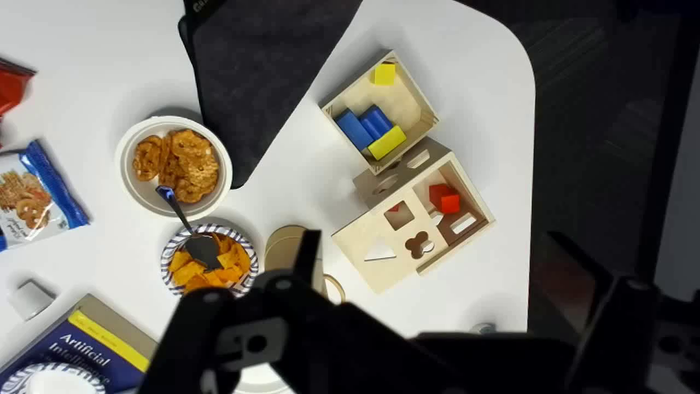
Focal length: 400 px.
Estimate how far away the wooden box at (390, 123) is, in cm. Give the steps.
Real size: about 13.5 cm
Opposite edges: (356, 79), (410, 148)
Size in pixels = sqrt((410 - 356)^2 + (148 - 79)^2) = 88 px
Distance from the camera = focal length * real size / size in pixels = 400 * 13.5 / 88 = 61.4 cm
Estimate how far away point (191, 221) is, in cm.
65.1
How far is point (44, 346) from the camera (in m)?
0.635
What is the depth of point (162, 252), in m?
0.627
